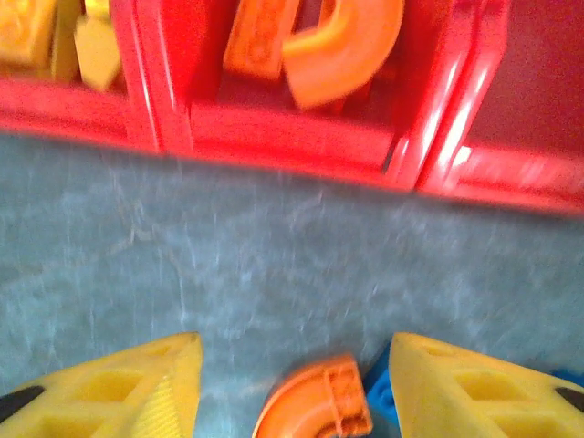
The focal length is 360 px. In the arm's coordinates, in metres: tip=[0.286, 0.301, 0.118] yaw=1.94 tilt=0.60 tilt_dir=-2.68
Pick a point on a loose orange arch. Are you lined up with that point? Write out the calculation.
Loose orange arch: pixel (315, 401)
Spot straight below the gripper: (308, 309)
Gap right in the image ≈ 0.004 m
Gap up in the image ≈ -0.042 m
Image right, in the arm's axes = (cos(yaw), sin(yaw)) = (cos(1.94), sin(1.94)) = (-0.361, 0.933)
Image up, in the arm's axes = (-sin(yaw), cos(yaw)) = (-0.933, -0.361)
Move = gap right * image right + gap up * image up = 0.004 * (-0.361, 0.933) + (-0.042) * (-0.933, -0.361) = (0.038, 0.019) m
Goal = tip + move = (0.286, 0.301) + (0.038, 0.019) = (0.324, 0.320) m
Length of the move = sqrt(0.038^2 + 0.019^2) = 0.042 m
Lined up (within 0.02 m)? 0.042 >= 0.02, so no
